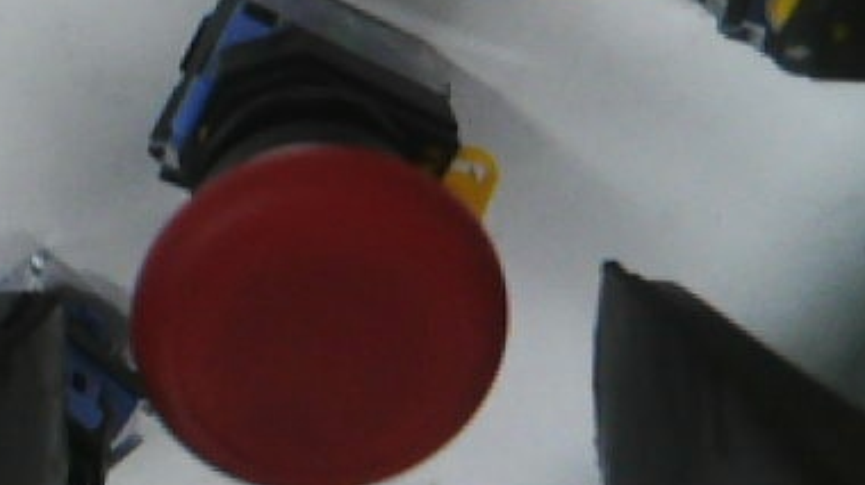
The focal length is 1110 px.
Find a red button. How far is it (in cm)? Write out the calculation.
Position in the image: (319, 319)
Endpoints: (191, 448), (447, 192)
Size in the image = sqrt((447 - 191)**2 + (448 - 192)**2) = 362 px
Physical size ~ 3.8 cm
Distance from the camera = focal length * physical size / size in the image = 1110 * 3.8 / 362 = 11.7 cm
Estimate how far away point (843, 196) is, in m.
0.196
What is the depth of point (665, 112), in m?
0.188
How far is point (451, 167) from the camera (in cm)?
16.1
